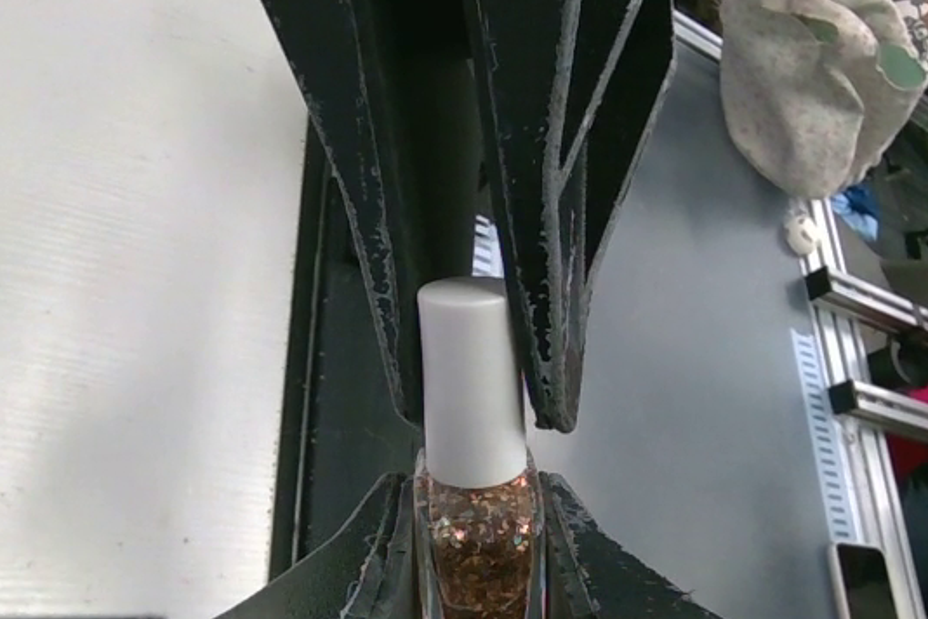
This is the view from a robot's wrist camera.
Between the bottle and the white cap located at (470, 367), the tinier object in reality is the white cap.
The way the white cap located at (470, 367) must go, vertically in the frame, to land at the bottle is down.
